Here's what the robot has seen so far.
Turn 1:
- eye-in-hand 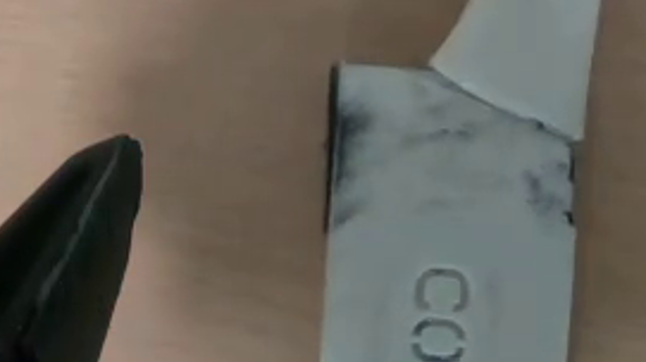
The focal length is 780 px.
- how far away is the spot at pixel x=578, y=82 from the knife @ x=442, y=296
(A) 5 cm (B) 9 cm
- A
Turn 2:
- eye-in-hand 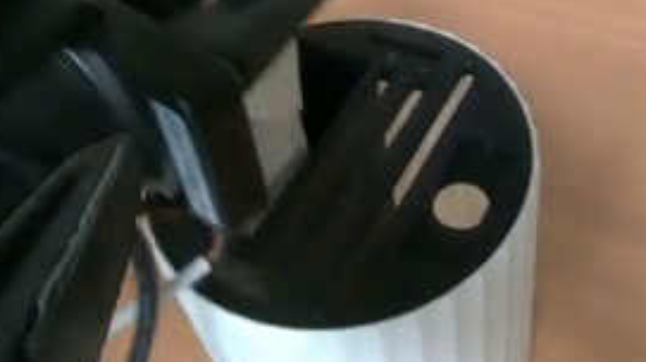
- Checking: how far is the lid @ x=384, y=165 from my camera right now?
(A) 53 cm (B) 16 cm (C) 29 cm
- C
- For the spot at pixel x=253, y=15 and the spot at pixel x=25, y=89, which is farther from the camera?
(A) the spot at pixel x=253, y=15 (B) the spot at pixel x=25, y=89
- A
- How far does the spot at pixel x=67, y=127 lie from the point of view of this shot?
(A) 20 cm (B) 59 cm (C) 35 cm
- A
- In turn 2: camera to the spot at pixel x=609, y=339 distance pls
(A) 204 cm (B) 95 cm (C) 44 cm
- C
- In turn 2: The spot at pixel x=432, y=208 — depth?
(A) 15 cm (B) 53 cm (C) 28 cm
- C
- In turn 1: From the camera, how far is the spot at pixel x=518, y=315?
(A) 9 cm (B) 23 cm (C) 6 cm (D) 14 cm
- D
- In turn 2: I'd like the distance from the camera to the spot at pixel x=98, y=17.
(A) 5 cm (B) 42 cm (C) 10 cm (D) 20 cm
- D
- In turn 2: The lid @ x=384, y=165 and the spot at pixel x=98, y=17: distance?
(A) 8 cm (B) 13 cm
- B
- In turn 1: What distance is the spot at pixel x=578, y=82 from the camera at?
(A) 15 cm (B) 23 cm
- A
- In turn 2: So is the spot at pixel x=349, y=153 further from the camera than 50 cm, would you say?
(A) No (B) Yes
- A
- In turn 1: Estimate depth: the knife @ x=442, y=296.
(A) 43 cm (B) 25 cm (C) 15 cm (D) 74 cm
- C
